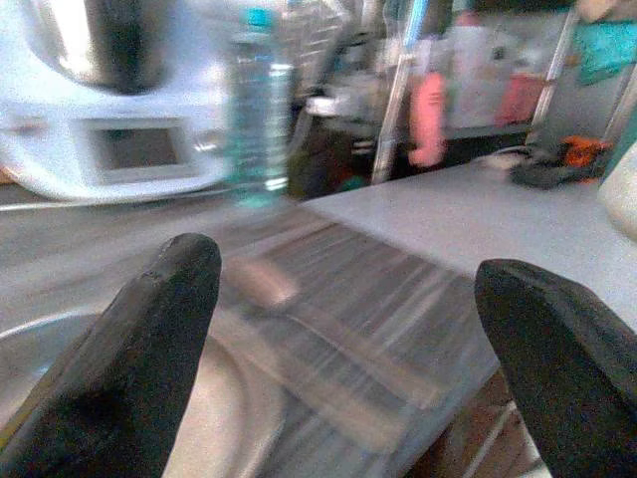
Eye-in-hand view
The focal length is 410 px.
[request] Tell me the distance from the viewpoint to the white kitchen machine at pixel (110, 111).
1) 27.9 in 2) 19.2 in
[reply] 2
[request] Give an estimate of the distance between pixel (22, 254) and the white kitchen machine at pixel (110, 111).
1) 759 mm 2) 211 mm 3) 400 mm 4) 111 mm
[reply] 2
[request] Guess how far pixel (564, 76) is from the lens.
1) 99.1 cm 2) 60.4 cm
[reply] 1
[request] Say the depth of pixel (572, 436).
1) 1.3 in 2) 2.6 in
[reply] 2
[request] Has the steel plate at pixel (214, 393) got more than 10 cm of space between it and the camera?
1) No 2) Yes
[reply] 2
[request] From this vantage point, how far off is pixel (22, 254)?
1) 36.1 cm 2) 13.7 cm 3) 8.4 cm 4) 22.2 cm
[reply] 1
